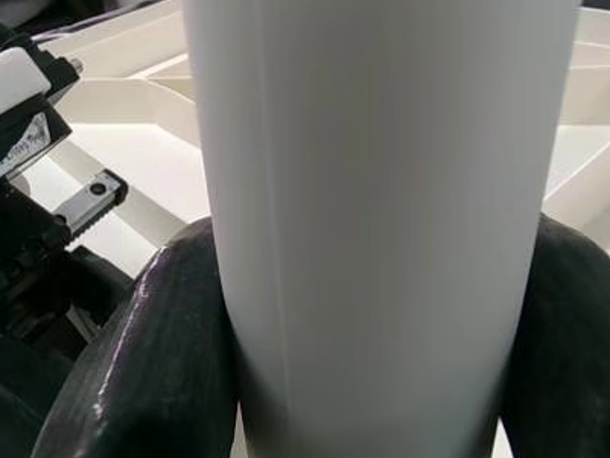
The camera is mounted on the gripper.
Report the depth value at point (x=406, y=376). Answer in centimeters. Its depth is about 6.4 centimeters.
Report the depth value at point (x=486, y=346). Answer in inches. It's roughly 2.6 inches from the lens.
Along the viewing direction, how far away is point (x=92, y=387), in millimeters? 58 millimeters or so.
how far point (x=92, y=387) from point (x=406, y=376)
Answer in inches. About 1.2 inches apart.
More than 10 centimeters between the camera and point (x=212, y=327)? No
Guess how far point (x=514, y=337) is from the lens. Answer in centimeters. 7.0 centimeters.
